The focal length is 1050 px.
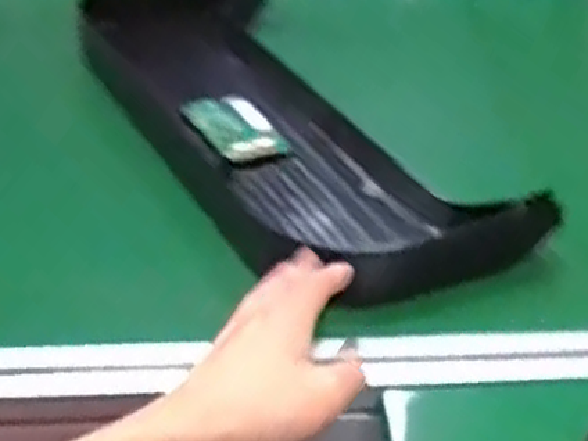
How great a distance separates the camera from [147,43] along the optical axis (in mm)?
890

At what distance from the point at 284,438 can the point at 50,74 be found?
3.576 feet

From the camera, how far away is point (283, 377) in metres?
0.473

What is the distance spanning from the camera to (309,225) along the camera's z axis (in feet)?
2.383

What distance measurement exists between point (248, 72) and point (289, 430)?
0.480 meters

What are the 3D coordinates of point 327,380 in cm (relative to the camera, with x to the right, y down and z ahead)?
(1.6, 7.3, 47.9)

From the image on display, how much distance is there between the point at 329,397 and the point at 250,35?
0.507 metres

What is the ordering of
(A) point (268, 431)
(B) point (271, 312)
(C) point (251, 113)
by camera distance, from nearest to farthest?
(A) point (268, 431) < (B) point (271, 312) < (C) point (251, 113)

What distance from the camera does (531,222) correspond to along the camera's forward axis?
0.655 meters

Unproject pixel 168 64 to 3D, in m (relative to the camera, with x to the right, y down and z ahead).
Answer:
(-0.104, -0.130, 0.890)

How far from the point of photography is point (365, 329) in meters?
0.611

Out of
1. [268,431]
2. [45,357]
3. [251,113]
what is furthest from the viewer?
[251,113]

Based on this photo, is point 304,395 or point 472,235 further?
point 472,235

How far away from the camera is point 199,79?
2.916 ft

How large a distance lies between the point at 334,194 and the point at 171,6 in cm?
25.2

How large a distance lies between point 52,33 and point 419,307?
91.5 cm

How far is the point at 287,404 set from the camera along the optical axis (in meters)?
0.464

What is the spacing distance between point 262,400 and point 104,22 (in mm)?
503

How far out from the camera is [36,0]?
130.6cm

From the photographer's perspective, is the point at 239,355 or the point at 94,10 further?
the point at 94,10

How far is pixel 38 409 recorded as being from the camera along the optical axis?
0.564 metres

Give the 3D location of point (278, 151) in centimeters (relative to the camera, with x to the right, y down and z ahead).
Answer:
(-1.2, -5.1, 78.3)
